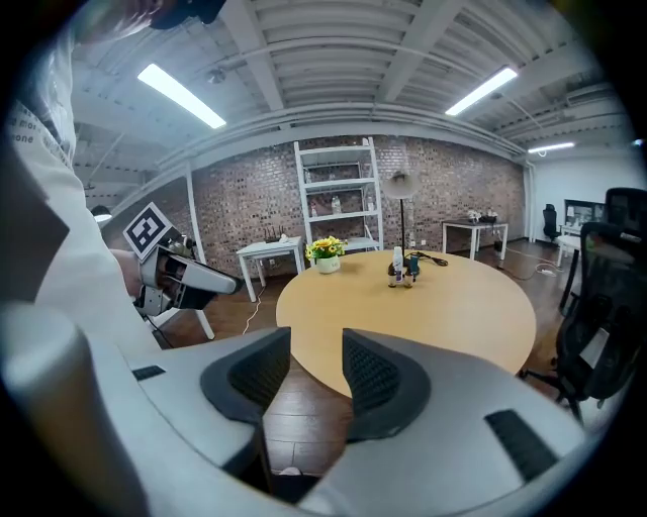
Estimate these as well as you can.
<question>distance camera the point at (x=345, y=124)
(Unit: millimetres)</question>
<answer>2170 mm</answer>
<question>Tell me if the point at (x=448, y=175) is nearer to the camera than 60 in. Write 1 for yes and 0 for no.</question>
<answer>0</answer>
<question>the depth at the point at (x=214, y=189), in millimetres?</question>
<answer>2401 mm</answer>
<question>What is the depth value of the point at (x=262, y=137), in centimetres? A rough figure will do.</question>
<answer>220 cm</answer>
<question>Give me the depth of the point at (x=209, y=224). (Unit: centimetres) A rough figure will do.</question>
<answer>255 cm</answer>
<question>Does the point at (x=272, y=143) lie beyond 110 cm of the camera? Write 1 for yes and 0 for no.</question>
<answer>1</answer>
